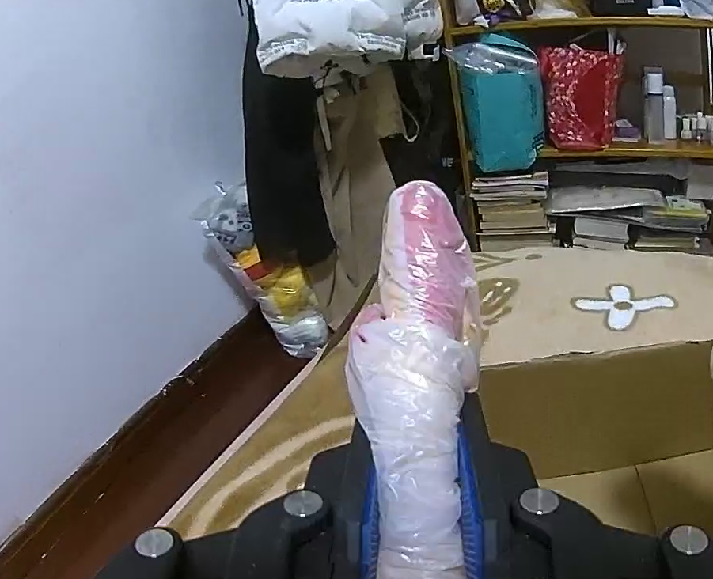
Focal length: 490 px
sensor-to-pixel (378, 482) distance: 9.2 cm.
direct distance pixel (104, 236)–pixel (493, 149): 91.8 cm.
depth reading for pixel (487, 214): 119.0 cm.
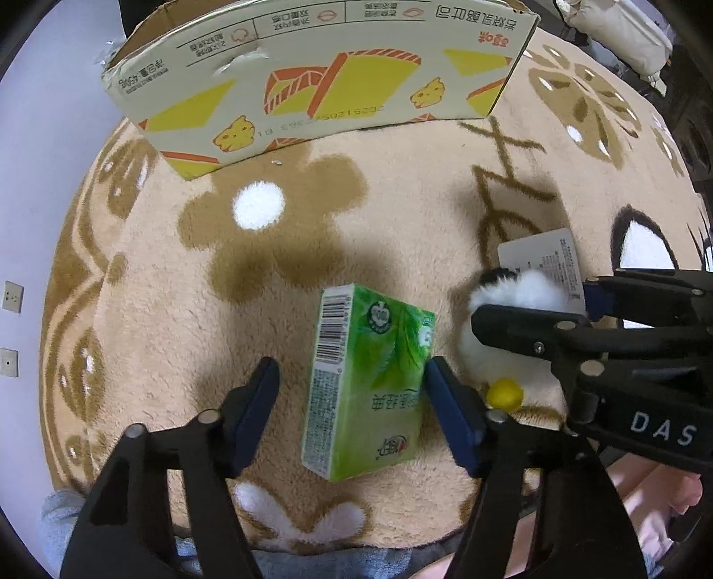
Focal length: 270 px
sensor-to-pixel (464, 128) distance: 17.0 cm.
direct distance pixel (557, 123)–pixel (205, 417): 33.7 cm.
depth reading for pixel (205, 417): 7.1 cm.
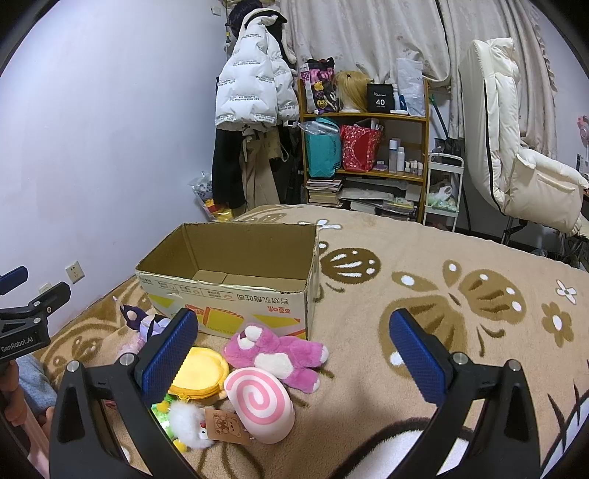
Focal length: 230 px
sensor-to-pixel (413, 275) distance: 37.8 cm.
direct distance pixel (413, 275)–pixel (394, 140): 94.7 cm.
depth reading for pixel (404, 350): 8.4 cm.
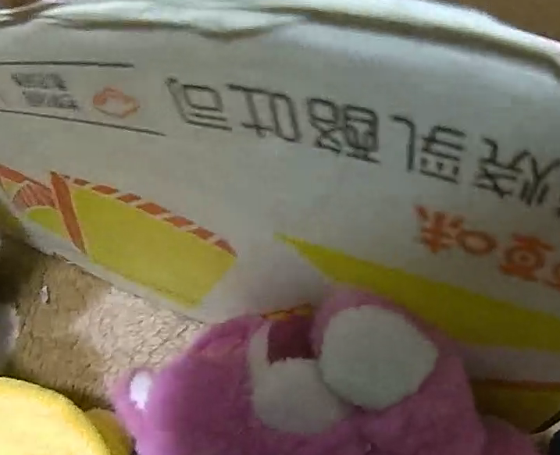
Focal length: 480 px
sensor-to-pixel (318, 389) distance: 8.0 cm.
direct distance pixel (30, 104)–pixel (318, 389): 7.4 cm.
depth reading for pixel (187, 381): 8.4 cm.
